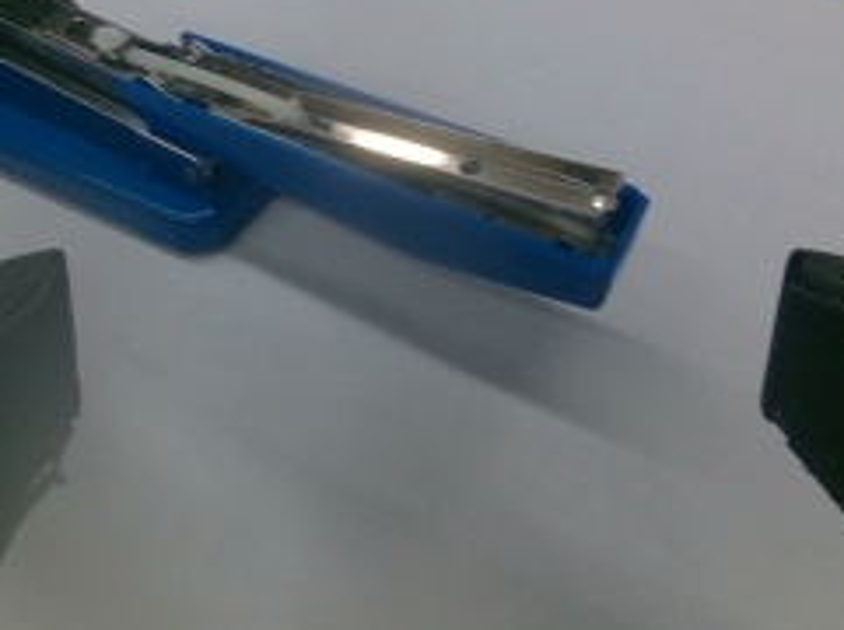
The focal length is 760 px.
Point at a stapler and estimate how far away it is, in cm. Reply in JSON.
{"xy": [253, 145], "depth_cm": 16.1}
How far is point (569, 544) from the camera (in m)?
0.132
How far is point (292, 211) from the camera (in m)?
0.187
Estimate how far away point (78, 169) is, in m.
0.183
